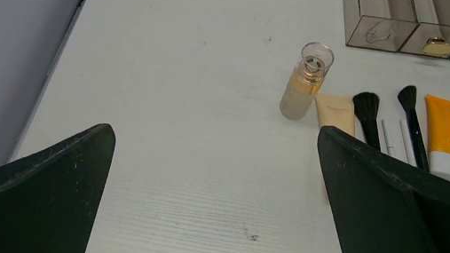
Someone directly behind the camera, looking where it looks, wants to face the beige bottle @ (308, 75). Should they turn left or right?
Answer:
right
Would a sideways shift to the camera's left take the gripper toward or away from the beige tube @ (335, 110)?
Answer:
away from
